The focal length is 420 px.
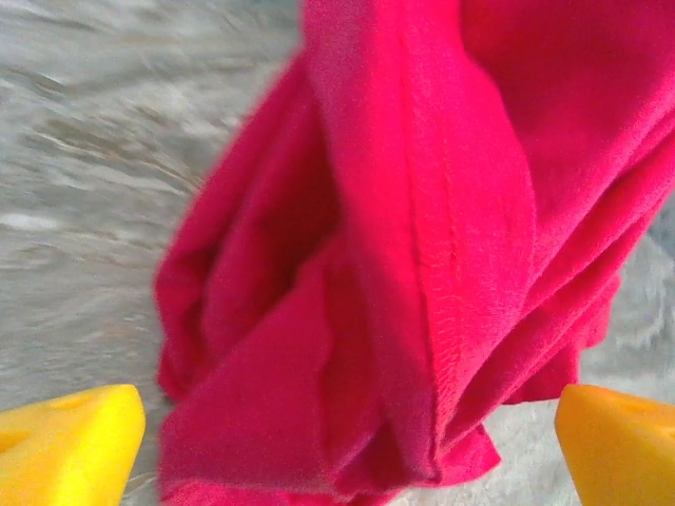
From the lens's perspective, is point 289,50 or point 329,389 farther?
point 289,50

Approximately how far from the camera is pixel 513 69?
0.09 metres

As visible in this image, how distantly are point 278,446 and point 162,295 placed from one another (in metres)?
0.12

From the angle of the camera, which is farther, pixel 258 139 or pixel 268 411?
pixel 258 139

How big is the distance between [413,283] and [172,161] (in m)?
0.30

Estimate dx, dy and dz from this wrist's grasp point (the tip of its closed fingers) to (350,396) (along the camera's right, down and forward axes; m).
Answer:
(0.001, 0.001, 0.010)

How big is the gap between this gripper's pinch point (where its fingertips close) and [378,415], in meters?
0.01

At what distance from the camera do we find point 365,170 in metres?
0.08

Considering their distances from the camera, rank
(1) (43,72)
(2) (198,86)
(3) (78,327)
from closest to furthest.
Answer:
(3) (78,327) → (1) (43,72) → (2) (198,86)

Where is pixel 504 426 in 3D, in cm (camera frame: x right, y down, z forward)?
(12.3, 13.1, 31.2)

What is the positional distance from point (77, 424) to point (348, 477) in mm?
68

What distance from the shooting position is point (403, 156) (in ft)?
0.26

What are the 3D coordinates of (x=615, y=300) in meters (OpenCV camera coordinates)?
(0.308, 0.053, 0.462)

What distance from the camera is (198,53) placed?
0.42 metres

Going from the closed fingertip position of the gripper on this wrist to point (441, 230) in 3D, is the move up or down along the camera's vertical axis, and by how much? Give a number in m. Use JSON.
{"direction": "up", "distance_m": 0.040}

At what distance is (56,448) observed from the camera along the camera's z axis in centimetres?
6.8

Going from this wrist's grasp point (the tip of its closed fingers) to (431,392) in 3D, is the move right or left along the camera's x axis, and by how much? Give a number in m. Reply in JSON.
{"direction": "right", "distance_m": 0.018}

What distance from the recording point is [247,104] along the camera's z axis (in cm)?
40.5

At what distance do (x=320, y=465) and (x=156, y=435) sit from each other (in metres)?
0.16

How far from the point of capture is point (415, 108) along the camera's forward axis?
79mm

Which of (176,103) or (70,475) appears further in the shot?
(176,103)

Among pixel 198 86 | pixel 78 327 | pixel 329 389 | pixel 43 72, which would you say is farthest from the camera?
pixel 198 86

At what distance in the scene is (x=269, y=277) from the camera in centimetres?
16.0

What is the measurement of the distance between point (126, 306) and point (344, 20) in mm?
229

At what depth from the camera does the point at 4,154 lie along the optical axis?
0.28 m

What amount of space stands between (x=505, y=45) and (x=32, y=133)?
336 mm

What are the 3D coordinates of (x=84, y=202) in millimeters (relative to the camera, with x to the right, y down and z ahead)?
(-177, -35, 282)
